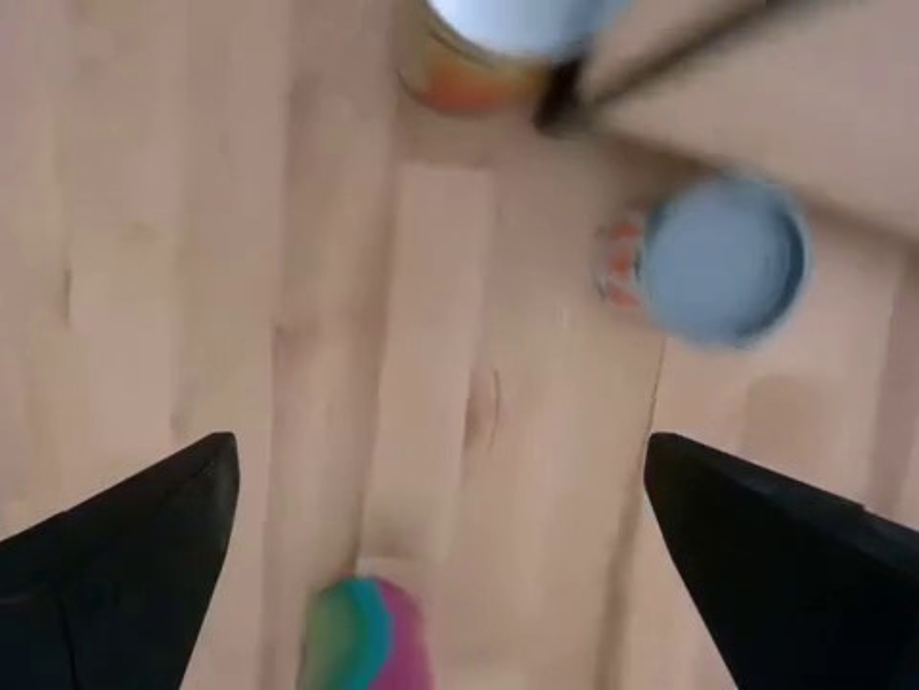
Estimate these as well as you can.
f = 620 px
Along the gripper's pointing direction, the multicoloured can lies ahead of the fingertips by 116 millimetres.
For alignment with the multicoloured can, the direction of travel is left.
